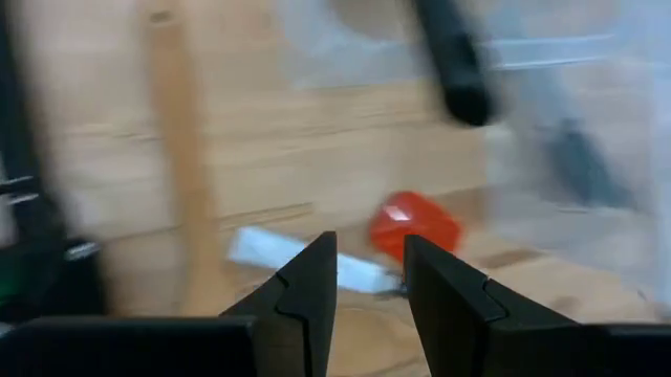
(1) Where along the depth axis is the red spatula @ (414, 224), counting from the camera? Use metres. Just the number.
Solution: 0.320
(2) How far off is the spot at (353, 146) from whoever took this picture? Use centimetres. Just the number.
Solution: 29.7
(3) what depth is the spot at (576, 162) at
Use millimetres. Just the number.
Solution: 406
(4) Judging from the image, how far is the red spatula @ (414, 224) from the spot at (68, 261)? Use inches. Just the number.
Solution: 10.5
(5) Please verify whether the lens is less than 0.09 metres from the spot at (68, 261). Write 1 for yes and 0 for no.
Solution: 0
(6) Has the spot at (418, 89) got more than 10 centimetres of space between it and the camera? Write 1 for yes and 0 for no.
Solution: 1
